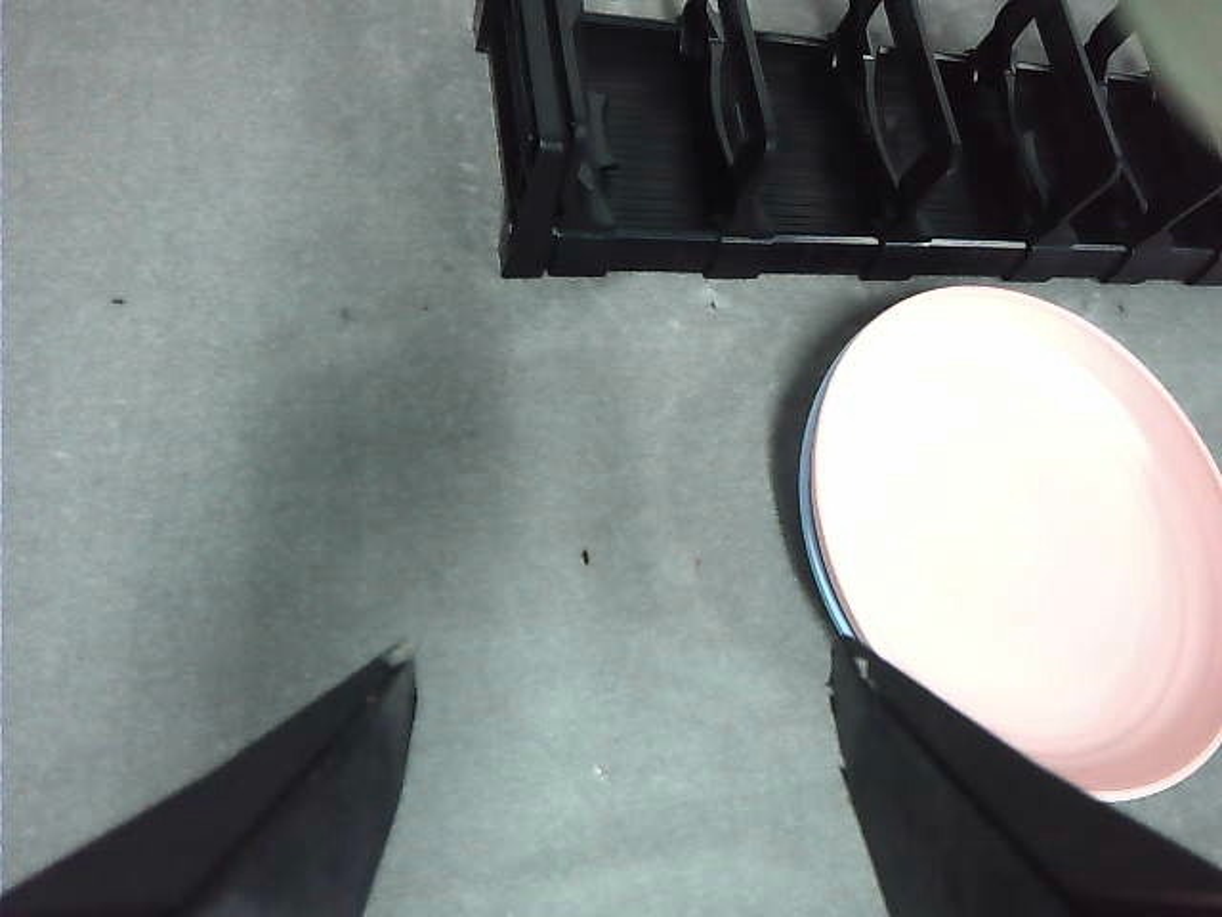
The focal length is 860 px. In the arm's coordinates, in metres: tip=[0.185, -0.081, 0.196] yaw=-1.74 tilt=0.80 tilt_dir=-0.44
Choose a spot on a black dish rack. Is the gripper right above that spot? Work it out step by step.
Black dish rack: at (701, 144)
Spot straight below the gripper: (483, 761)
Gap right in the picture ~ 0.077 m
Gap up in the picture ~ 0.256 m
Picture right, in the arm's axes = (cos(yaw), sin(yaw)) = (cos(-1.74), sin(-1.74)) = (-0.168, -0.986)
Picture up, in the arm's axes = (-sin(yaw), cos(yaw)) = (0.986, -0.168)
Move = gap right * picture right + gap up * picture up = 0.077 * (-0.168, -0.986) + 0.256 * (0.986, -0.168) = (0.239, -0.119) m
New position = tip + move = (0.185, -0.081) + (0.239, -0.119) = (0.424, -0.200) m
Distance to move = sqrt(0.239**2 + (-0.119)**2) = 0.267 m
Lined up (within 0.02 m)? 0.267 >= 0.02, so no
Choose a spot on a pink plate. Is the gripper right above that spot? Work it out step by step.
Pink plate: at (1016, 495)
Spot straight below the gripper: (483, 761)
Gap right in the picture ~ 0.219 m
Gap up in the picture ~ 0.110 m
Picture right, in the arm's axes = (cos(yaw), sin(yaw)) = (cos(-1.74), sin(-1.74)) = (-0.168, -0.986)
Picture up, in the arm's axes = (-sin(yaw), cos(yaw)) = (0.986, -0.168)
Move = gap right * picture right + gap up * picture up = 0.219 * (-0.168, -0.986) + 0.110 * (0.986, -0.168) = (0.072, -0.234) m
New position = tip + move = (0.185, -0.081) + (0.072, -0.234) = (0.257, -0.315) m
Distance to move = sqrt(0.072**2 + (-0.234)**2) = 0.245 m
Lined up (within 0.02 m)? 0.245 >= 0.02, so no
